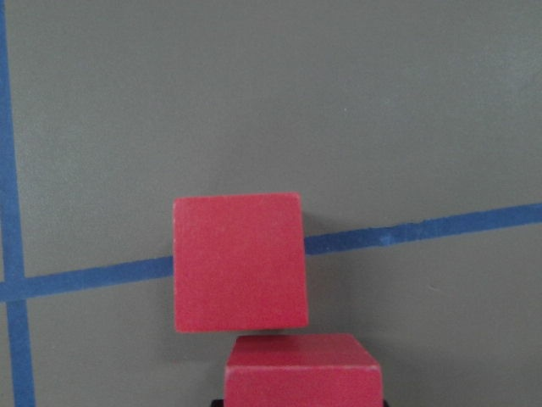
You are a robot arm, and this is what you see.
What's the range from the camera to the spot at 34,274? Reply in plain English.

The camera is separated from the spot at 34,274 by 7.6 inches.

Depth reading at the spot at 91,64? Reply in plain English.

The estimated depth of the spot at 91,64 from the camera is 8.2 inches.

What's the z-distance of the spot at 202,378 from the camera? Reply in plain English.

The z-distance from the camera to the spot at 202,378 is 7.5 inches.

